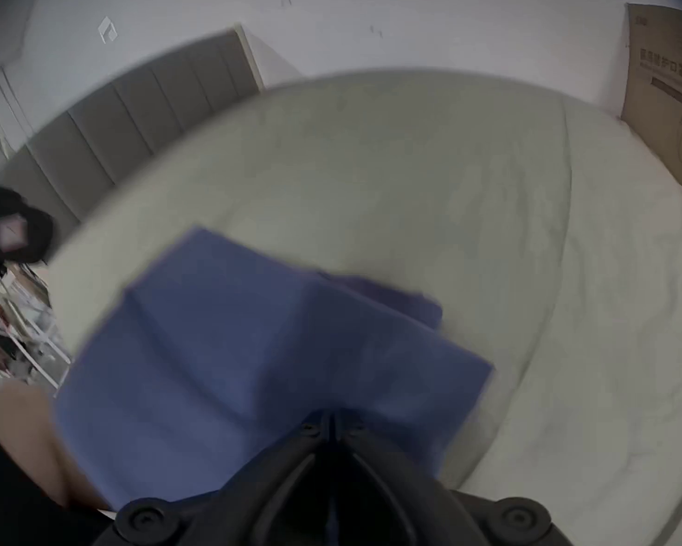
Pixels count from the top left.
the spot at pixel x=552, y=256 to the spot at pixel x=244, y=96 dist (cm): 99.5
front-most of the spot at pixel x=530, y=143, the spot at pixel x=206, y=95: spot at pixel x=530, y=143
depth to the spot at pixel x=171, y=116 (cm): 71.1
